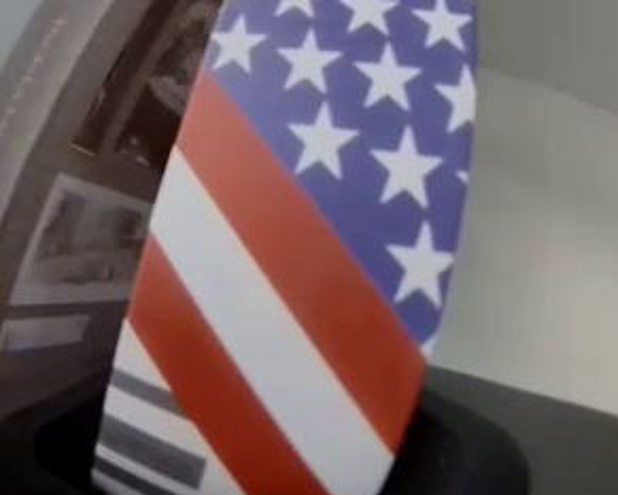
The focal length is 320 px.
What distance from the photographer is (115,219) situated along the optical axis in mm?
88

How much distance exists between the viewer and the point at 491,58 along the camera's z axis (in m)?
0.187

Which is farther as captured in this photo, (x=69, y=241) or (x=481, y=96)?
(x=481, y=96)

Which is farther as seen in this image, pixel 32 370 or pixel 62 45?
pixel 32 370

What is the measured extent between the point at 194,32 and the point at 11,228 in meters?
0.081

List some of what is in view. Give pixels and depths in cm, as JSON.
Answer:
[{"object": "book", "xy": [311, 190], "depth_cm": 4.5}]

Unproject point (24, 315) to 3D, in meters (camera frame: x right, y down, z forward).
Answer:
(-0.079, 0.023, 0.070)

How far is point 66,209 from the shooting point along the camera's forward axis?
71 millimetres

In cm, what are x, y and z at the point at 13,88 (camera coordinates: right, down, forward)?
(-7.8, -4.1, 5.7)

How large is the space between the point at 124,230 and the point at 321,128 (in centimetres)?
8.0

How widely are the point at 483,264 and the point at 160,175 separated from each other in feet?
0.592

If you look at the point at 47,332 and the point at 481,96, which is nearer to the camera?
the point at 47,332

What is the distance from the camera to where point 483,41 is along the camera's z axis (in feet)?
0.580

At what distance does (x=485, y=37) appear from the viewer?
6.78 inches

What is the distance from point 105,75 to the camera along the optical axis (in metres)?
0.065

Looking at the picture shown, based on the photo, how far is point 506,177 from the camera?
7.37 inches

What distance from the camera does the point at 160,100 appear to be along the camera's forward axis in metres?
0.086

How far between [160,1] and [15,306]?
0.322 feet
